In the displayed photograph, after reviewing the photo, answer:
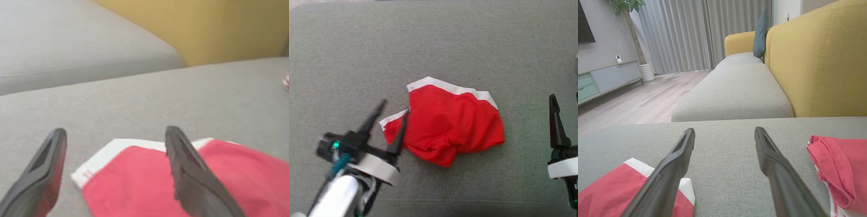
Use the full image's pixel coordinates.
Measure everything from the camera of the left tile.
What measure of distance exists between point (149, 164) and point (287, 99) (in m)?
0.326

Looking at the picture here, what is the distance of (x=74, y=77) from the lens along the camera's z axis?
0.601 metres

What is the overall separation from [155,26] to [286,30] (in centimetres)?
40.8

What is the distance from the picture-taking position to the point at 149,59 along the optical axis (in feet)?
2.307

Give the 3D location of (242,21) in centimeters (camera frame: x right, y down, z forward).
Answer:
(25.8, -23.0, 70.6)

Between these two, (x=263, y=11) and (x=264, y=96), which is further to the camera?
(x=263, y=11)

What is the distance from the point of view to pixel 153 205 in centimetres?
17.6

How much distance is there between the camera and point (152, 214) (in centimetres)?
17.1

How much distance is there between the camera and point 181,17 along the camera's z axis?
798 mm

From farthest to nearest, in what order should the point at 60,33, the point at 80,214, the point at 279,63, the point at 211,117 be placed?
the point at 60,33 → the point at 279,63 → the point at 211,117 → the point at 80,214

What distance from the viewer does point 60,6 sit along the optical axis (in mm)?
1031

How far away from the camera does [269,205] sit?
0.549ft

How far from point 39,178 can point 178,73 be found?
457mm

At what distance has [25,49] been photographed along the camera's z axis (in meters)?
0.611

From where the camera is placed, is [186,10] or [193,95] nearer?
[193,95]

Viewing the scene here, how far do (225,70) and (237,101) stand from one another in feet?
0.497

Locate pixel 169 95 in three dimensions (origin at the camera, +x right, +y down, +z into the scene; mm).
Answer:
(39, -20, 414)

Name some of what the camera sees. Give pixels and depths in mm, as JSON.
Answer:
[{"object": "garment", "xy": [135, 216], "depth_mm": 172}]
